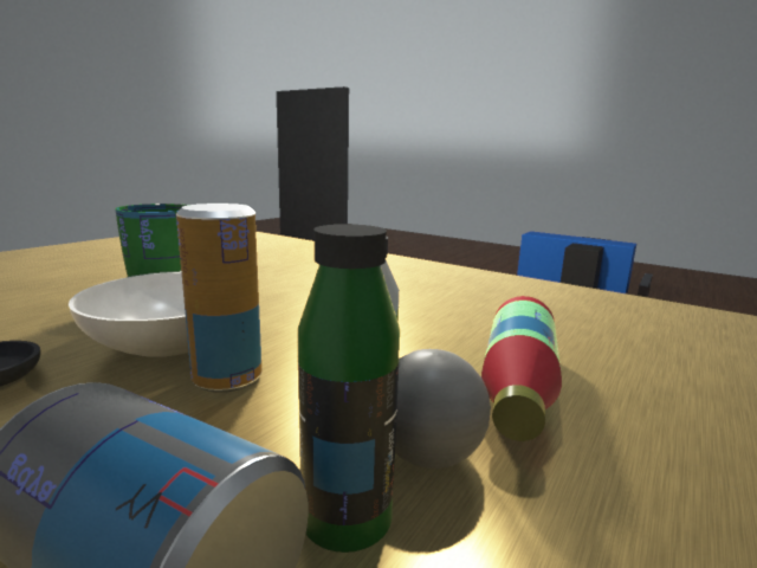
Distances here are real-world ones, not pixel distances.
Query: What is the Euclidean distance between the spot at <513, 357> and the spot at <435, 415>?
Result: 9.2 cm.
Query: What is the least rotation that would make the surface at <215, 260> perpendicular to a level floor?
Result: 0°.
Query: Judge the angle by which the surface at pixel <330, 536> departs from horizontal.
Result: 90°.
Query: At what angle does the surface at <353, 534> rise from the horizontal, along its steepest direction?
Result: 90°.
